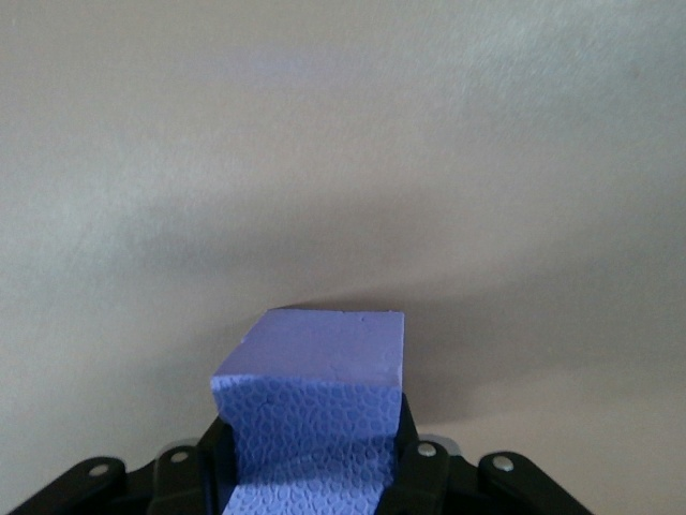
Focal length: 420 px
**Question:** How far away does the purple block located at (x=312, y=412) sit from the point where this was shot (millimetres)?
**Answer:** 120mm

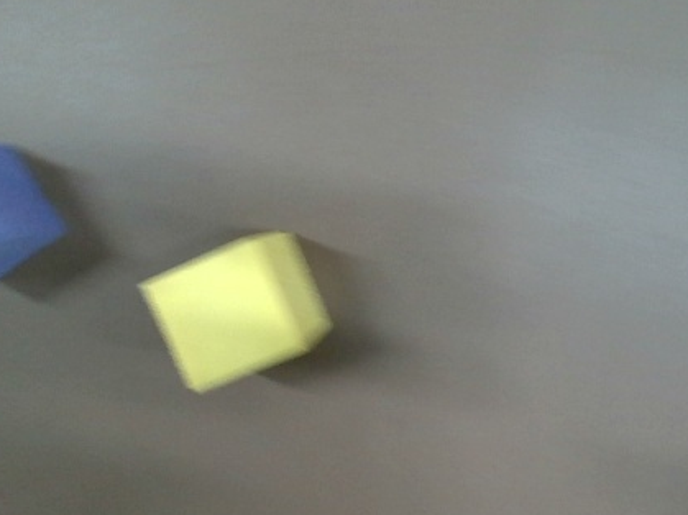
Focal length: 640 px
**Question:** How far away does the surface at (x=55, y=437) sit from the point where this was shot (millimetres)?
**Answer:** 412mm

